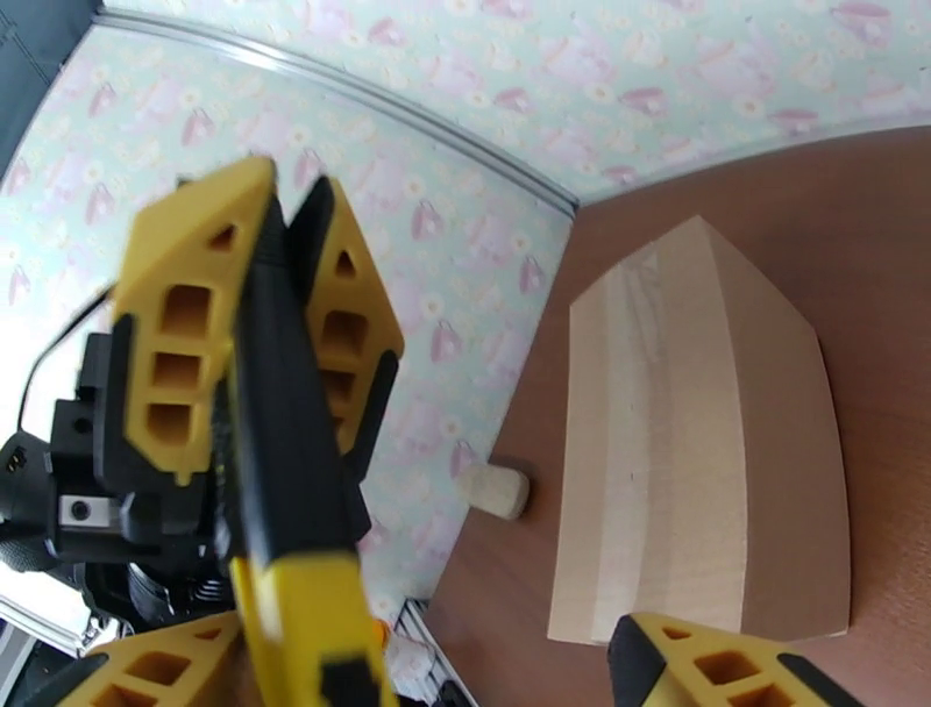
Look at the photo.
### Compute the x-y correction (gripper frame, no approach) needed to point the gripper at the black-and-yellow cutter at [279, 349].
left by 1.2 inches and up by 2.2 inches

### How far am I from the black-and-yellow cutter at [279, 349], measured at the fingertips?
2.5 inches

